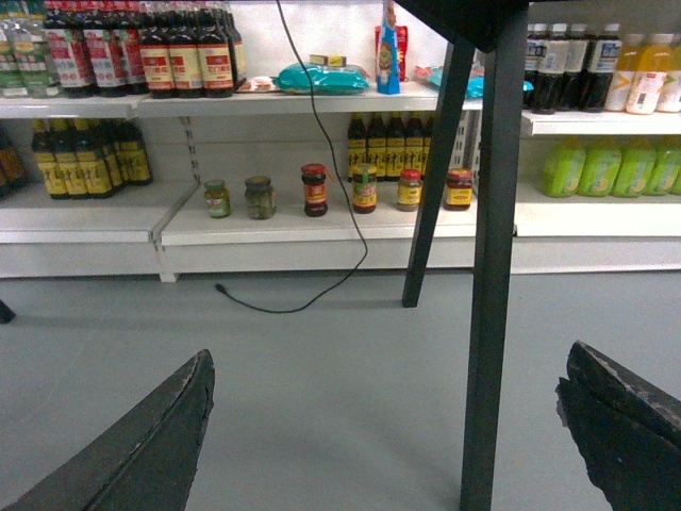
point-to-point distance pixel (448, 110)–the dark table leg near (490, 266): 38 cm.
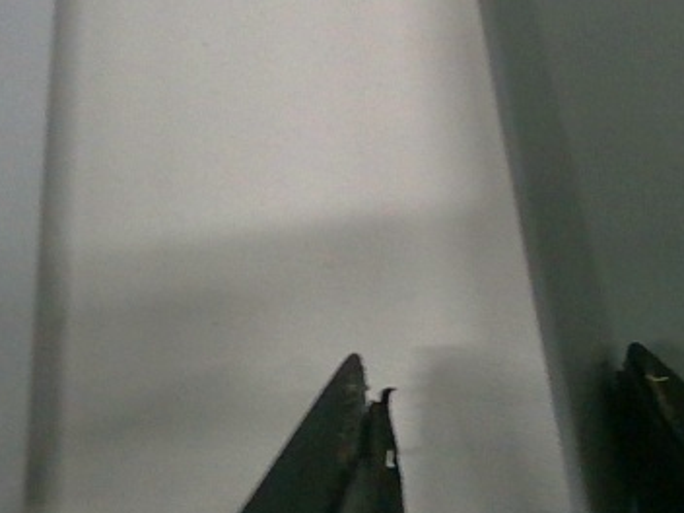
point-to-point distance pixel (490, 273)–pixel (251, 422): 4 cm.
